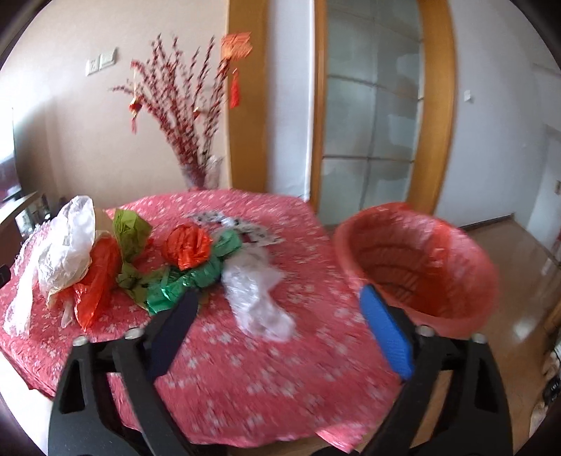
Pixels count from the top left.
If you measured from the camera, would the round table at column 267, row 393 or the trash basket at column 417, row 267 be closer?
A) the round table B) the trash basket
A
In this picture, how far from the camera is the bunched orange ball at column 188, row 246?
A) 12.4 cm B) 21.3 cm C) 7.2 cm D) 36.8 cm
B
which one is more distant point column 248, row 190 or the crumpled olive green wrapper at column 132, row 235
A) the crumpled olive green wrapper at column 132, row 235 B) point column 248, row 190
B
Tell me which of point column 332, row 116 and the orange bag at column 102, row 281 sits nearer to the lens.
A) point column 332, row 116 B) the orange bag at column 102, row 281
B
